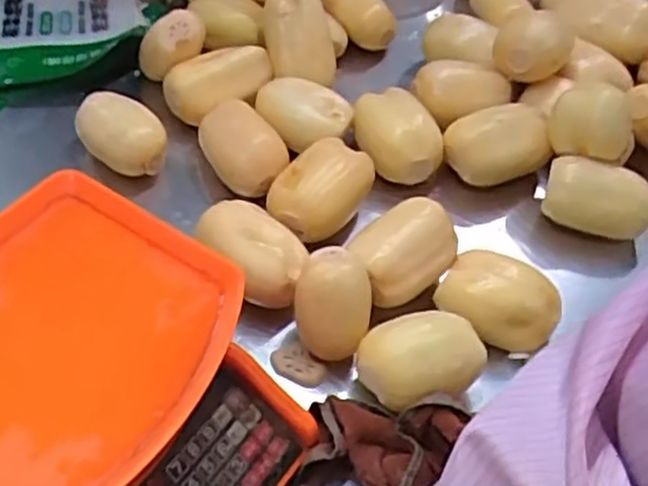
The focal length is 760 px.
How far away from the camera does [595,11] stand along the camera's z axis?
35.24 inches

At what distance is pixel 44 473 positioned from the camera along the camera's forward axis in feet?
1.44

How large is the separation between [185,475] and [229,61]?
0.46 metres

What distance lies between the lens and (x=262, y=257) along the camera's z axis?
650 millimetres

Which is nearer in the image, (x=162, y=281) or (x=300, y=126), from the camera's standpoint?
(x=162, y=281)

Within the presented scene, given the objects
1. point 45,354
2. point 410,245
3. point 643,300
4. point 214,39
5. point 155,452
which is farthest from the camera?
point 214,39

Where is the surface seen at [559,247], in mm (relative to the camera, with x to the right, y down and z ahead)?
(226, 4, 765)

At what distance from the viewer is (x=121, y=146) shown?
2.370ft

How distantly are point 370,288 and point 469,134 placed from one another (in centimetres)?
23.3

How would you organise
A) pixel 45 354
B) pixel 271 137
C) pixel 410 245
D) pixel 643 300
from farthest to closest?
pixel 271 137, pixel 410 245, pixel 45 354, pixel 643 300

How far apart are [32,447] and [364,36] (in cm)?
63.2

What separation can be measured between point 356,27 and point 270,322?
1.335 feet

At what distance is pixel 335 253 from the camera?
62.2 cm

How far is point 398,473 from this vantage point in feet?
1.86

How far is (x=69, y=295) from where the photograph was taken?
1.734 ft

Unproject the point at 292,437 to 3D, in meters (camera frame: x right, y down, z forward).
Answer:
(-0.024, 0.143, 0.555)

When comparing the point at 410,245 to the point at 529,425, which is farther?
the point at 410,245

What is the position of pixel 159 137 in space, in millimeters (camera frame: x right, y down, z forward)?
(-162, -105, 735)

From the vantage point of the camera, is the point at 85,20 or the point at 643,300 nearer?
the point at 643,300

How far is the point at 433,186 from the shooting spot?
31.43 inches

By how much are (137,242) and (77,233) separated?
4.6cm

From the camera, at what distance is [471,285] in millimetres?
664

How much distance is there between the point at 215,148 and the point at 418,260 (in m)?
0.24
